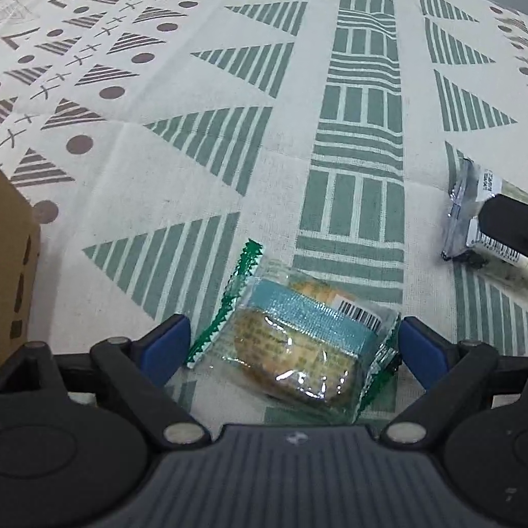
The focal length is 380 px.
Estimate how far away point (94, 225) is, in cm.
16.6
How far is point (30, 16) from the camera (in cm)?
27.2
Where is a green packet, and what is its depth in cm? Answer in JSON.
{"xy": [292, 336], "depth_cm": 13.6}
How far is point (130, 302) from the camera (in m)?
0.150
